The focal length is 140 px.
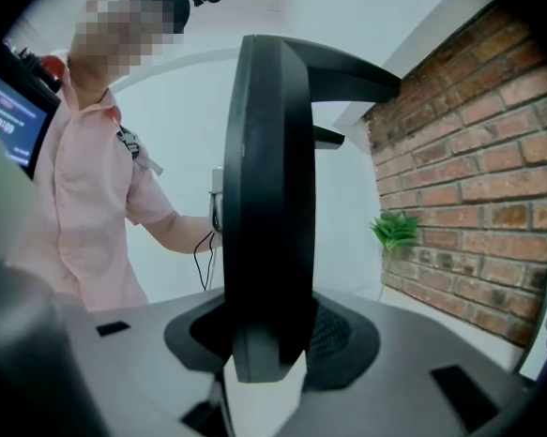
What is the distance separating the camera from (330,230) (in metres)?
0.49

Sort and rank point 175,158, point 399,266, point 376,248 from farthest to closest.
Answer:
point 175,158
point 376,248
point 399,266

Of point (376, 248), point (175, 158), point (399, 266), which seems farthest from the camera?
point (175, 158)

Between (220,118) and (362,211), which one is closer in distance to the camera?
(362,211)

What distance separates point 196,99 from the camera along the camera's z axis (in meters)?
0.57

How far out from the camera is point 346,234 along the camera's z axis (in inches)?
18.97

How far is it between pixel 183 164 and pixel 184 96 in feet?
1.49

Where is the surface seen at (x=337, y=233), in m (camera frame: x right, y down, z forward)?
(0.229, 0.056, 0.483)

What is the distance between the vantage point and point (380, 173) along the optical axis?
0.46m

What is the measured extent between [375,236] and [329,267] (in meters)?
0.22

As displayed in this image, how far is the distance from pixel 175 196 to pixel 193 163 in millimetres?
173

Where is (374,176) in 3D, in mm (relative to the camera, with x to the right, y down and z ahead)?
(409, -167, 489)

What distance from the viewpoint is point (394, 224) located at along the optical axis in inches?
13.21

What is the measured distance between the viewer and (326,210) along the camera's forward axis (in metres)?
0.49

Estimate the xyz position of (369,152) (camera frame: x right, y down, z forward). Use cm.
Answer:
(39.7, -27.2, 49.0)

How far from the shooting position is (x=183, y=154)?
57.1cm

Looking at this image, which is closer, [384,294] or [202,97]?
[384,294]

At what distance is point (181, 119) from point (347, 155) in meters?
0.82

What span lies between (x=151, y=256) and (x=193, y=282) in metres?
0.24

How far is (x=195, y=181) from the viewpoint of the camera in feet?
1.89

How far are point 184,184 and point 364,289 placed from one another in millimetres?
889

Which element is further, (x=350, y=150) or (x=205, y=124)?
(x=205, y=124)

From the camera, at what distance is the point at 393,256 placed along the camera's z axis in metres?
0.42
